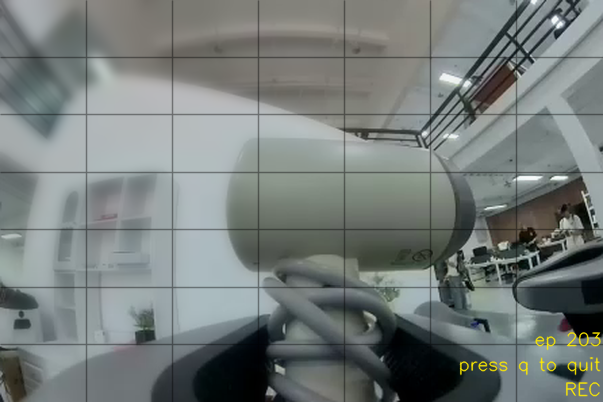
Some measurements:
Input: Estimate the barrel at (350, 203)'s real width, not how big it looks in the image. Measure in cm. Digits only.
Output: 6.2
